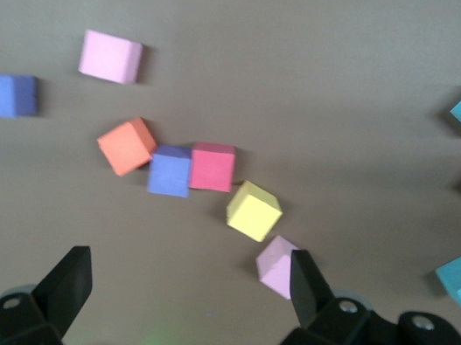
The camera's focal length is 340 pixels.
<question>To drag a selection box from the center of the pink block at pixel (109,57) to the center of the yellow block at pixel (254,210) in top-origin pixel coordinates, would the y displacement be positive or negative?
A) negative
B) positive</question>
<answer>B)</answer>
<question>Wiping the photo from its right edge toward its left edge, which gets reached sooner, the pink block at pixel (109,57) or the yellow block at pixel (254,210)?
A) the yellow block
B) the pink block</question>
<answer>A)</answer>
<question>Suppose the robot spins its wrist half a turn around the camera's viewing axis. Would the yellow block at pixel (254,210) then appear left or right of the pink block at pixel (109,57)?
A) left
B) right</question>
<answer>A)</answer>
